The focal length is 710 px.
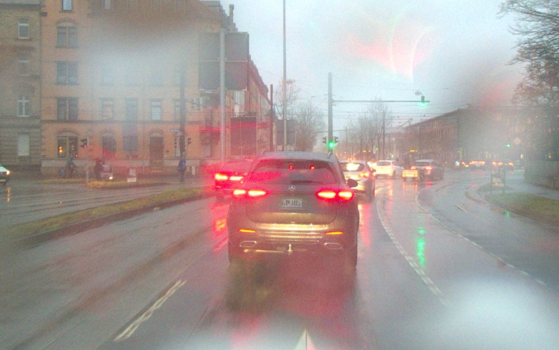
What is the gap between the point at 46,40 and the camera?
2768 inches

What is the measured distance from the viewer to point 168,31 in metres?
71.9

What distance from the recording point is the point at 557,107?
29346 millimetres

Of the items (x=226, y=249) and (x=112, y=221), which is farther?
(x=112, y=221)

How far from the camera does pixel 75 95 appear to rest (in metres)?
70.8

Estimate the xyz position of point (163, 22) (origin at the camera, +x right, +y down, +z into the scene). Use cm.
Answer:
(-1157, -1460, 7182)

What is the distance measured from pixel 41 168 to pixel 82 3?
15.8 meters

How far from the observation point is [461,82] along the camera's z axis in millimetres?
30412

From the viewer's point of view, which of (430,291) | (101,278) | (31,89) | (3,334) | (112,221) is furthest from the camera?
(31,89)

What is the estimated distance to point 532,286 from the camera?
29.0 ft

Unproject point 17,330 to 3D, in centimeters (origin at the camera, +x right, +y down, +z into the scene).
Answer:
(-243, 137, 680)

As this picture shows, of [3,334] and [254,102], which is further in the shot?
[254,102]

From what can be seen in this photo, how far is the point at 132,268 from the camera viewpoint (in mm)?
10529

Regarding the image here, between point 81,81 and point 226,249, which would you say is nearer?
point 226,249

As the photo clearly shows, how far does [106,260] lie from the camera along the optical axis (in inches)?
442

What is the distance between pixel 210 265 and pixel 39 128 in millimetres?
65385

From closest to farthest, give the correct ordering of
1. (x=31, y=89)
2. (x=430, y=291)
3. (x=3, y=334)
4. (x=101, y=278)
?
(x=3, y=334)
(x=430, y=291)
(x=101, y=278)
(x=31, y=89)

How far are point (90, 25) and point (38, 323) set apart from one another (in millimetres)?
67777

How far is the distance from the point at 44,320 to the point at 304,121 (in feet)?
13.0

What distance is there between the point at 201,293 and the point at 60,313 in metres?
1.88

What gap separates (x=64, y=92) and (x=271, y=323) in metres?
65.6

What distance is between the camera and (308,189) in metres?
9.29

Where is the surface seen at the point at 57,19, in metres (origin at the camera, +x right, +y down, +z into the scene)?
(-21.67, -14.50, 70.44)
